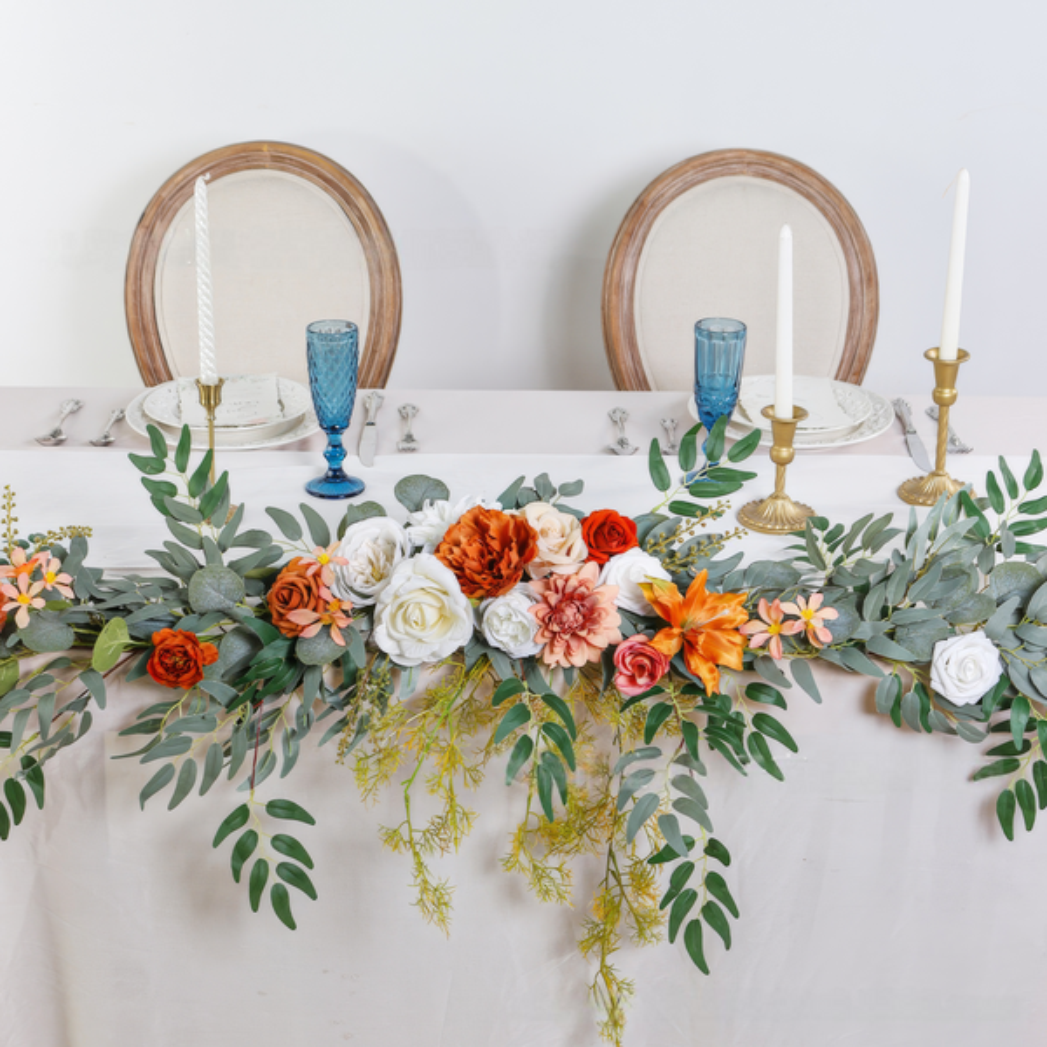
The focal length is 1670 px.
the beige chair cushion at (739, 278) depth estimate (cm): 288.2
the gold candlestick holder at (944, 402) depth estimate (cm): 197.3
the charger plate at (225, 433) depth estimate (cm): 225.9
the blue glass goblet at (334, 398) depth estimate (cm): 210.7
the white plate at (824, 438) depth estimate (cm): 225.5
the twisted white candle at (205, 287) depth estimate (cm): 180.4
